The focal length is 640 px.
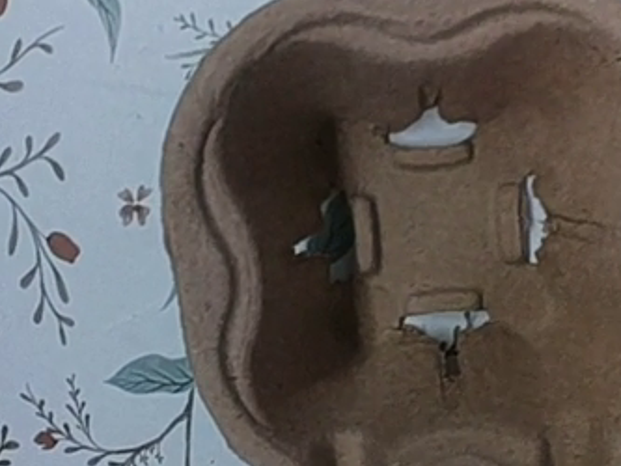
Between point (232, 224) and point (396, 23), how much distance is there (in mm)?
47

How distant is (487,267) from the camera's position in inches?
5.98

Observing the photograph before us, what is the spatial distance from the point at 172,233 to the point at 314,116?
4.4cm

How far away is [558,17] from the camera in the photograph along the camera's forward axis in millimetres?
104

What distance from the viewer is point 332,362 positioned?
14.8 centimetres

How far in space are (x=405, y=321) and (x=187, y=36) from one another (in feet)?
0.304

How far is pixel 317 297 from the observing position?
14.7 centimetres

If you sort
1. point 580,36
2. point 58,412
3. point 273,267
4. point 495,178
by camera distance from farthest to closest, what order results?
point 58,412 > point 495,178 > point 273,267 > point 580,36

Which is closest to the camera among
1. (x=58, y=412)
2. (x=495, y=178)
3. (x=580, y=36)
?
(x=580, y=36)

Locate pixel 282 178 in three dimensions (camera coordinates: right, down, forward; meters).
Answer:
(-0.006, -0.012, 0.137)

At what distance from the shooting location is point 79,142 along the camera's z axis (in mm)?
166

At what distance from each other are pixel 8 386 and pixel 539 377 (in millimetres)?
153

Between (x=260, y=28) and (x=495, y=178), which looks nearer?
(x=260, y=28)

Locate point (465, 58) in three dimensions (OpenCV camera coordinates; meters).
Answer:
(0.028, -0.032, 0.111)

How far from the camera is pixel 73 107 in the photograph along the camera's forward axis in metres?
0.165

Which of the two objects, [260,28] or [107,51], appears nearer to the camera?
[260,28]

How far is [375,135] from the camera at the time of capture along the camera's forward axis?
150mm

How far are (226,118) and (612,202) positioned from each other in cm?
7.6

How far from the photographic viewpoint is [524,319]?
0.151 metres

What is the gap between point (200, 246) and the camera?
0.118 metres

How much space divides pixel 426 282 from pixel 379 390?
1.21 inches

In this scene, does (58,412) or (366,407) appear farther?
(58,412)

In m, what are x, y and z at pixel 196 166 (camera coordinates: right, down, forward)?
(-0.021, -0.012, 0.117)
